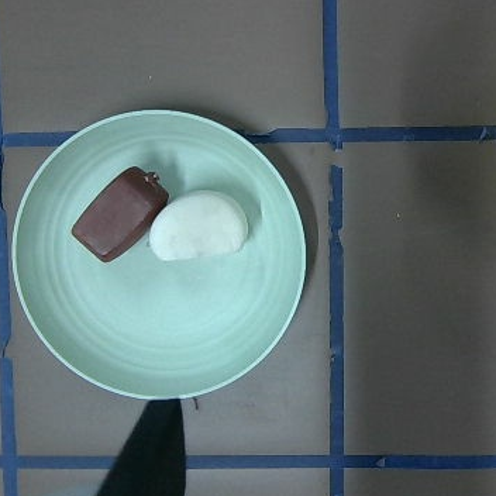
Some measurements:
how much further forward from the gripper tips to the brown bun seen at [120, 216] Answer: 27.0 cm ahead.
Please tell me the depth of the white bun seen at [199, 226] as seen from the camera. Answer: It's 43.2 cm away.
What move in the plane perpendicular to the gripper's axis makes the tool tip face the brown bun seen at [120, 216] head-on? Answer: Slide 15.1 cm to the left and 0.3 cm up.
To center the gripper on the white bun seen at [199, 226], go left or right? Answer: Should be left.
